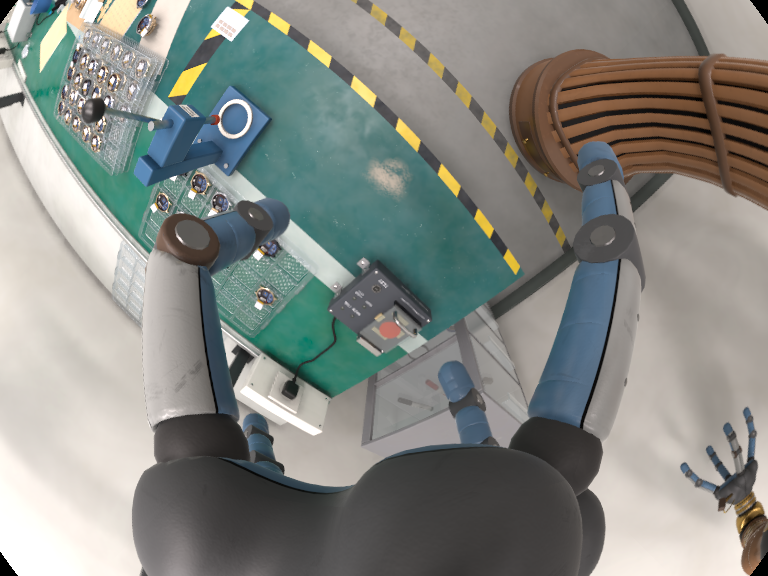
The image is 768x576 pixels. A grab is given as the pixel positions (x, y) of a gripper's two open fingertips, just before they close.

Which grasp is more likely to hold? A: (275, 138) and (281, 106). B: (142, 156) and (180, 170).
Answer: B

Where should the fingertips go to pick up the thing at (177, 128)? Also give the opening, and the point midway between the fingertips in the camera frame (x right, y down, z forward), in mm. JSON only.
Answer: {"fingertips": [[146, 142], [173, 181]], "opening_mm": 81, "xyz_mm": [-310, -174, 272]}

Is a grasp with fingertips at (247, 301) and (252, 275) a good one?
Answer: No

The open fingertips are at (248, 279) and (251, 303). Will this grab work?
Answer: No

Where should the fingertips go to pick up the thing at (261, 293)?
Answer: [[251, 301], [282, 292]]

